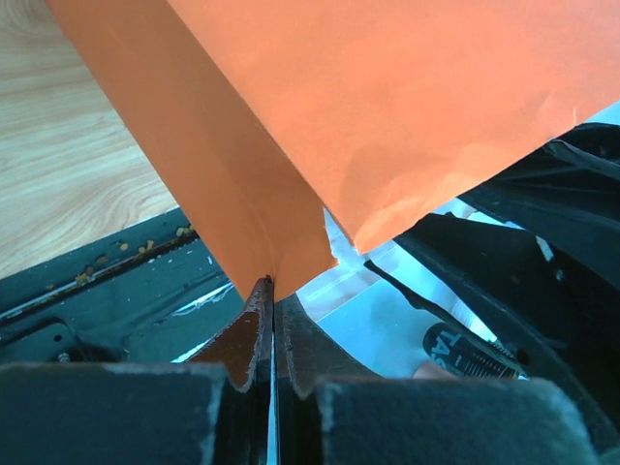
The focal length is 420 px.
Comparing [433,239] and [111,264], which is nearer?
[433,239]

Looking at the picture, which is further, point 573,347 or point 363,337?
point 363,337

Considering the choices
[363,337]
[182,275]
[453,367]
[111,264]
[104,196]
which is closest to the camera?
[104,196]

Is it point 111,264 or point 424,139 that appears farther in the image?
point 111,264

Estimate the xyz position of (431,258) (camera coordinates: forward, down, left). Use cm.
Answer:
(18.3, 1.1, -5.1)

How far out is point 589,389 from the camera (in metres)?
0.152

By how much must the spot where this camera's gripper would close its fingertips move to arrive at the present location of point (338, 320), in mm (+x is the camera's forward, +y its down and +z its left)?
(431, 102, -51)

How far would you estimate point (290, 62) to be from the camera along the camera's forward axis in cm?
10.4

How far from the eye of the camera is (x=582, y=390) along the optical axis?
0.500 ft

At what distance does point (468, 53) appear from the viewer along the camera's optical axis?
114mm

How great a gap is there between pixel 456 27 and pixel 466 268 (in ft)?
0.325

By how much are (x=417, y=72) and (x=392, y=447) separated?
0.099 metres

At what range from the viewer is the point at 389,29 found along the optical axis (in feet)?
0.362

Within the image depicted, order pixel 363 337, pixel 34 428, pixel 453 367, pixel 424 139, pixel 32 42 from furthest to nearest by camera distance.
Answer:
pixel 453 367 → pixel 363 337 → pixel 32 42 → pixel 424 139 → pixel 34 428

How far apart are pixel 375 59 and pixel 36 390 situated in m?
0.102

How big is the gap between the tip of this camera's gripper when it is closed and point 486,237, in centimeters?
10.6

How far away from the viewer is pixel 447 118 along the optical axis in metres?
0.108

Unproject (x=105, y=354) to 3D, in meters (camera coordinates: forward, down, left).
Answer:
(0.360, 0.109, 0.184)

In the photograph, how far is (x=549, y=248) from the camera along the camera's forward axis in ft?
0.643

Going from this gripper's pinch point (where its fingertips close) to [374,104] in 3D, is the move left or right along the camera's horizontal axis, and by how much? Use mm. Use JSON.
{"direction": "right", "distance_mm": 29}

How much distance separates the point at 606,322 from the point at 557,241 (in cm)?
4.5

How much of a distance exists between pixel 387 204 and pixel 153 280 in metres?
0.322

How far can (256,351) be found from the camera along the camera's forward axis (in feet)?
0.270

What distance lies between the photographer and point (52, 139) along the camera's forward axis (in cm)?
28.2

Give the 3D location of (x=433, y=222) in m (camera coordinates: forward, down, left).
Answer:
(0.196, -0.005, -0.056)

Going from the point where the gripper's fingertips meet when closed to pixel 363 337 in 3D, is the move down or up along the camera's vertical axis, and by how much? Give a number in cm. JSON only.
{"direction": "down", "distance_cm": 13.9}

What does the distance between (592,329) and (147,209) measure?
0.310 meters
